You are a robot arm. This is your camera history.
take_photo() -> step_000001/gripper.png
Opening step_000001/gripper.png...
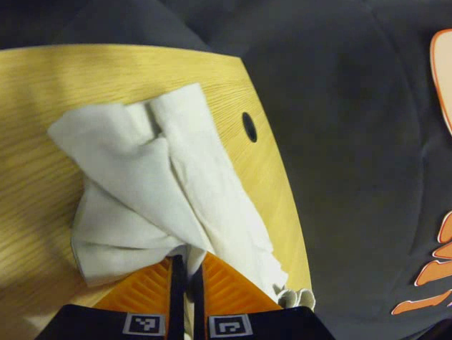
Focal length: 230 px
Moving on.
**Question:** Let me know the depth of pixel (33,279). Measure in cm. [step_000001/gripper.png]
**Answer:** 6.4 centimetres

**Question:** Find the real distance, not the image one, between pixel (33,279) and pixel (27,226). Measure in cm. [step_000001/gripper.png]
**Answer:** 3.0 centimetres

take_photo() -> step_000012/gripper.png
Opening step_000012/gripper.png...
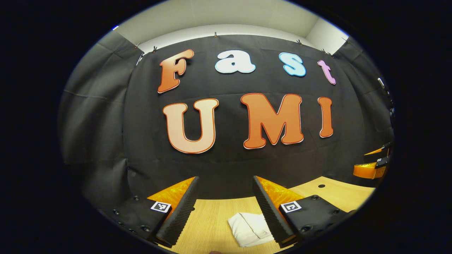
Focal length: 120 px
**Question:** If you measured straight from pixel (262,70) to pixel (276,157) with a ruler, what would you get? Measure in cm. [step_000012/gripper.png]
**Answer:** 56.5 centimetres

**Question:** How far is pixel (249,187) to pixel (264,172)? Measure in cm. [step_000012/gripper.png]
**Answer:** 13.5 centimetres

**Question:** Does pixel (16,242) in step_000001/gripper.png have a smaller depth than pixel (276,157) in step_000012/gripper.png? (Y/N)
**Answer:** Y

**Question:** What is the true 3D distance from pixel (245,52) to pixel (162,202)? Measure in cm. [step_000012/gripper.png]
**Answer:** 81.2 centimetres

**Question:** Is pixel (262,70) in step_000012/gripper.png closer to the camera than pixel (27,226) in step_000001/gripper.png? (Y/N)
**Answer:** N

